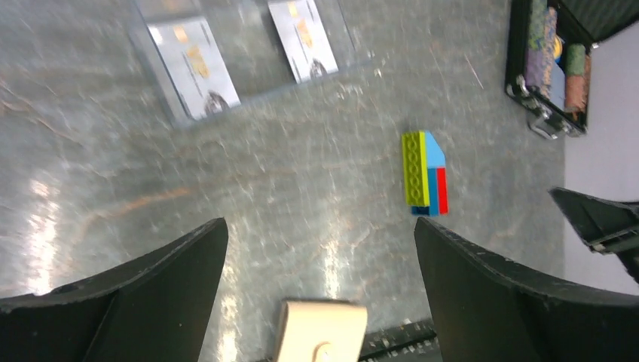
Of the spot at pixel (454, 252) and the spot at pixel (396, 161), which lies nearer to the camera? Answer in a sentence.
Of the spot at pixel (454, 252) and the spot at pixel (396, 161), the camera is closer to the spot at pixel (454, 252).
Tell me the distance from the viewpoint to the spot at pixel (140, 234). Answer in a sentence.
The camera is separated from the spot at pixel (140, 234) by 27 centimetres.
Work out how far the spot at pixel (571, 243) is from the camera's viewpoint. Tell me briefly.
The depth of the spot at pixel (571, 243) is 74 centimetres.
